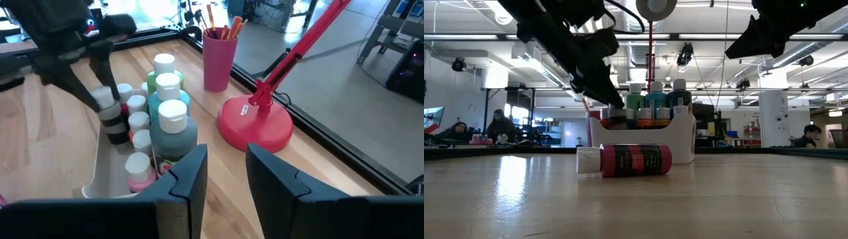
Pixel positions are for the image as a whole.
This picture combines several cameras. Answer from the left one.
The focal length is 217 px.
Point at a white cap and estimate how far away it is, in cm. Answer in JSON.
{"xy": [105, 99], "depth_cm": 28.9}
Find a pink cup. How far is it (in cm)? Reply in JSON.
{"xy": [219, 56], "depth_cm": 45.5}
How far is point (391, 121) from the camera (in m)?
1.791
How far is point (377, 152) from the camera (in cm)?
152.2
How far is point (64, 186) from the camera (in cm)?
31.4
